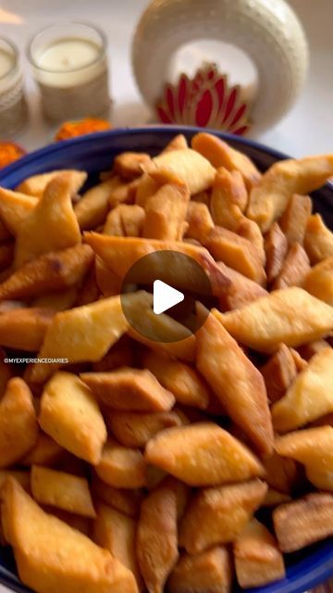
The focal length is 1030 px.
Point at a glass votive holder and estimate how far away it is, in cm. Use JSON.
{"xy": [71, 70], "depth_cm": 68.5}
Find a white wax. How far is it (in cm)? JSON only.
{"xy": [68, 55], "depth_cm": 71.1}
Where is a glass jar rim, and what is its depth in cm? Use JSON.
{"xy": [64, 37], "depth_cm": 72.0}
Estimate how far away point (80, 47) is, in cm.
71.6
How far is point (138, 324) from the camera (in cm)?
48.0
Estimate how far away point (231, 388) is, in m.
0.470
